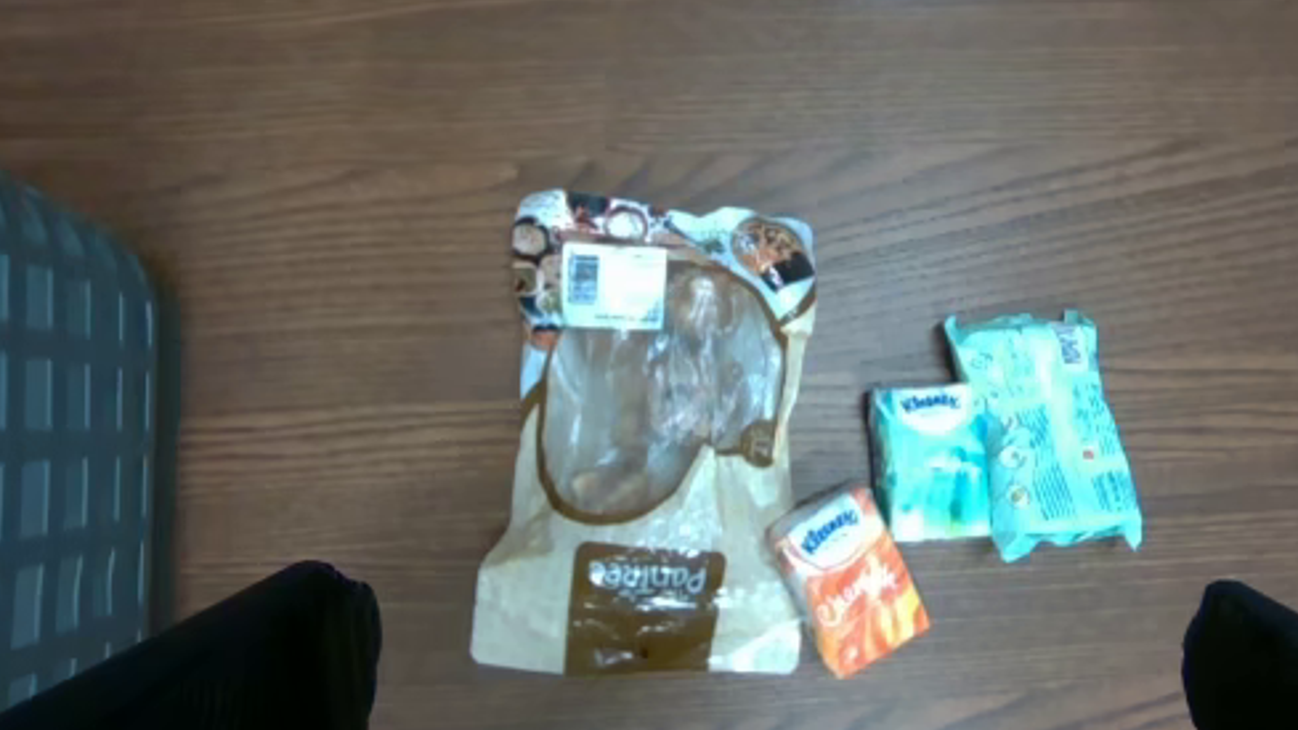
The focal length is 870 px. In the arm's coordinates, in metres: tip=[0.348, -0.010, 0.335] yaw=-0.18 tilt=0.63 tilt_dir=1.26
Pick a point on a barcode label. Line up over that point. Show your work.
Barcode label: at (611, 272)
Where the gripper would land: (714, 491)
Error right in the picture ≈ -0.050 m
Error up in the picture ≈ 0.102 m
Picture right, in the arm's axes = (cos(yaw), sin(yaw)) = (cos(-0.18), sin(-0.18)) = (0.984, -0.179)
Picture up, in the arm's axes = (-sin(yaw), cos(yaw)) = (0.179, 0.984)
Move = error right × picture right + error up × picture up = -0.050 × (0.984, -0.179) + 0.102 × (0.179, 0.984) = (-0.031, 0.109) m
New position = tip + move = (0.348, -0.010) + (-0.031, 0.109) = (0.317, 0.099) m
Distance to move = √((-0.031)² + 0.109²) = 0.113 m
Lined up before moving (within 0.02 m)? 0.113 ≥ 0.02, so no
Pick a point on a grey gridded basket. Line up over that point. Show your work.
Grey gridded basket: at (41, 293)
Where the gripper would land: (714, 491)
Error right in the picture ≈ -0.247 m
Error up in the picture ≈ 0.071 m
Picture right, in the arm's axes = (cos(yaw), sin(yaw)) = (cos(-0.18), sin(-0.18)) = (0.984, -0.179)
Picture up, in the arm's axes = (-sin(yaw), cos(yaw)) = (0.179, 0.984)
Move = error right × picture right + error up × picture up = -0.247 × (0.984, -0.179) + 0.071 × (0.179, 0.984) = (-0.230, 0.114) m
New position = tip + move = (0.348, -0.010) + (-0.230, 0.114) = (0.118, 0.104) m
Distance to move = √((-0.230)² + 0.114²) = 0.257 m
Lined up before moving (within 0.02 m)? 0.257 ≥ 0.02, so no
